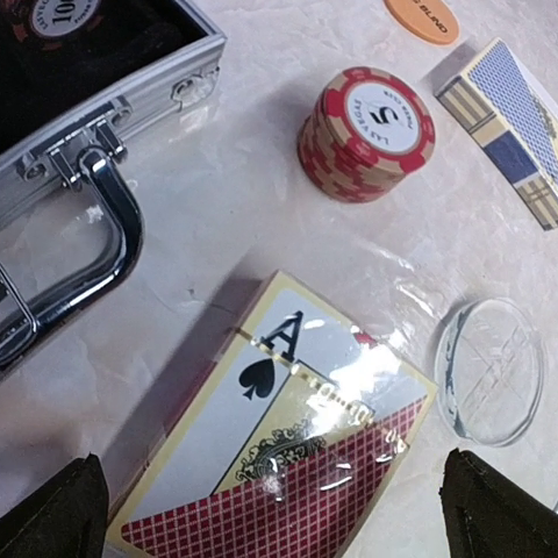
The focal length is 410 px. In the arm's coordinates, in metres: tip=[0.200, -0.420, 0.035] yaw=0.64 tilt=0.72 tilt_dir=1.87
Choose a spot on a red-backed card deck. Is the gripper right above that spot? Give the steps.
Red-backed card deck: pixel (280, 456)
Where the gripper would land: (263, 474)
Gap right in the picture ≈ 0.004 m
Gap up in the picture ≈ 0.006 m
Picture right, in the arm's axes = (cos(yaw), sin(yaw)) = (cos(0.64), sin(0.64)) = (0.802, 0.597)
Picture up, in the arm's axes = (-sin(yaw), cos(yaw)) = (-0.597, 0.802)
Move = gap right · picture right + gap up · picture up = 0.004 · (0.802, 0.597) + 0.006 · (-0.597, 0.802) = (0.000, 0.007) m
Target = tip + move = (0.200, -0.420) + (0.000, 0.007) = (0.200, -0.413) m
Length of the move = √(0.000² + 0.007²) = 0.007 m
Lined up (within 0.02 m)? 0.007 < 0.02, so yes
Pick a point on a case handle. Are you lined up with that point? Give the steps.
Case handle: pixel (58, 305)
Where the gripper would land: (263, 474)
Gap right in the picture ≈ -0.056 m
Gap up in the picture ≈ 0.047 m
Picture right, in the arm's axes = (cos(yaw), sin(yaw)) = (cos(0.64), sin(0.64)) = (0.802, 0.597)
Picture up, in the arm's axes = (-sin(yaw), cos(yaw)) = (-0.597, 0.802)
Move = gap right · picture right + gap up · picture up = -0.056 · (0.802, 0.597) + 0.047 · (-0.597, 0.802) = (-0.073, 0.004) m
Target = tip + move = (0.200, -0.420) + (-0.073, 0.004) = (0.127, -0.416) m
Length of the move = √((-0.073)² + 0.004²) = 0.073 m
Lined up (within 0.02 m)? 0.073 ≥ 0.02, so no
